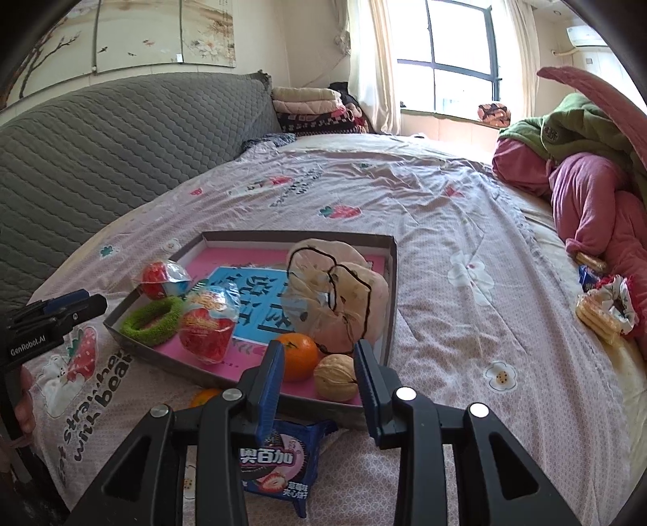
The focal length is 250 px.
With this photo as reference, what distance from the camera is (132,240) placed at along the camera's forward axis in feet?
1.45

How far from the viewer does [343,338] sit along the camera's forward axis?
0.19 m

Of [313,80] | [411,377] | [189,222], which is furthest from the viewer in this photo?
[313,80]

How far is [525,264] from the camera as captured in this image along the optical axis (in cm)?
26.7

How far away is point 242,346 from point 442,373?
6.99 inches

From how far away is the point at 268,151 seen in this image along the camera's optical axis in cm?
97.2

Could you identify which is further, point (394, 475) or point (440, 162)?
point (440, 162)

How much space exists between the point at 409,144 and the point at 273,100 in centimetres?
114.6

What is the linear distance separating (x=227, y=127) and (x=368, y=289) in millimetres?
1356

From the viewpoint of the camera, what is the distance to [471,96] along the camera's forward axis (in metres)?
2.11

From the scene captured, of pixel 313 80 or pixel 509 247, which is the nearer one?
pixel 509 247

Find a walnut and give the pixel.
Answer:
[336, 376]

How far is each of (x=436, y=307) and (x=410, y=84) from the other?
3.48 metres

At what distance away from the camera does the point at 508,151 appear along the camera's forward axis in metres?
0.57

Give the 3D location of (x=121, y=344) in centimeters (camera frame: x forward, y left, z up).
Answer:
(21.1, 23.0, -7.0)

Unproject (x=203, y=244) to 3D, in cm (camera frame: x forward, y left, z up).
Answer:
(37.7, 19.6, 6.3)

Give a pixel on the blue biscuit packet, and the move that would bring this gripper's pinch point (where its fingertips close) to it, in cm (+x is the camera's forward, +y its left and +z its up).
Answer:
(279, 461), offset (-1.3, 2.5, -6.7)

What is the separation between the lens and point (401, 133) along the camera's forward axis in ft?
7.44

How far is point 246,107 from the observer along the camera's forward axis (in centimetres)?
121.6
